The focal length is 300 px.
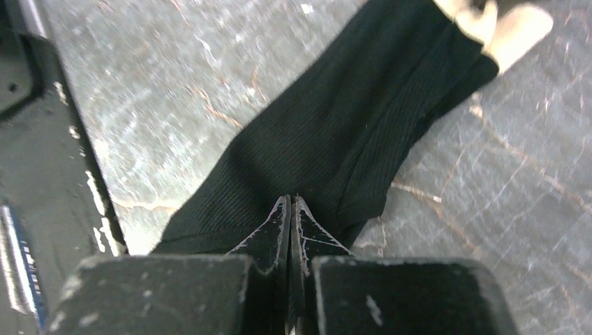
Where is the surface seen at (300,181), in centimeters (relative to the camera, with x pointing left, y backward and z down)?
(-0.3, -15.5, 0.6)

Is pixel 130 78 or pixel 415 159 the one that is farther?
pixel 130 78

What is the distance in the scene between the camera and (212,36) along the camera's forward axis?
0.187 meters

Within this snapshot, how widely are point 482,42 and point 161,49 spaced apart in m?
0.184

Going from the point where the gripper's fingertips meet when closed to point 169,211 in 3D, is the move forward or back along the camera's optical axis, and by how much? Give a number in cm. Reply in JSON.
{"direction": "forward", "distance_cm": 2.8}

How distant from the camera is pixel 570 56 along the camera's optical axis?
147 millimetres

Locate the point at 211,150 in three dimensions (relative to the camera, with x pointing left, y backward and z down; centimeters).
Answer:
(4.9, -17.7, -1.1)

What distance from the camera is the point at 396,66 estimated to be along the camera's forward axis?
155 millimetres

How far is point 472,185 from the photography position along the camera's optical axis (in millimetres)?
148

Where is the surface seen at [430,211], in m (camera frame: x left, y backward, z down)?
(-0.068, -0.150, 0.021)

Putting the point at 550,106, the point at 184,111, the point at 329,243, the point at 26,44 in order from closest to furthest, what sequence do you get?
the point at 329,243
the point at 550,106
the point at 184,111
the point at 26,44

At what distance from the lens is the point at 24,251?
0.190 meters

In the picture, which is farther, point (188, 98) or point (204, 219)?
point (188, 98)

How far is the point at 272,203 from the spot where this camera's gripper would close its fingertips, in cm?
1.2

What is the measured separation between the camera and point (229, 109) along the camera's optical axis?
17.8 cm

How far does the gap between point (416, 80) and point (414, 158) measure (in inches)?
1.54

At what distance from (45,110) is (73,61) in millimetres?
38

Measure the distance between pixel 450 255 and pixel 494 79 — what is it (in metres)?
0.091

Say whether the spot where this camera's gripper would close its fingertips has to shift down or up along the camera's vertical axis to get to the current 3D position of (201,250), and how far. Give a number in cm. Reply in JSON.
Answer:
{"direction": "down", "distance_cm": 2.4}

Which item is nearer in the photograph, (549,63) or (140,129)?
(549,63)

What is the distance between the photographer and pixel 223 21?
0.187 metres

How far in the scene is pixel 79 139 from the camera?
0.196 m

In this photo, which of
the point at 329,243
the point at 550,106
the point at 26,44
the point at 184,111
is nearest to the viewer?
the point at 329,243

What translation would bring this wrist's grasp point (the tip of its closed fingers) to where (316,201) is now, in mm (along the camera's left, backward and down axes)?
(-13, -4, 0)

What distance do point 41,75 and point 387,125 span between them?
0.761ft

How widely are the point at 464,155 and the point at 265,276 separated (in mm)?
142

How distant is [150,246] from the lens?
0.177 m
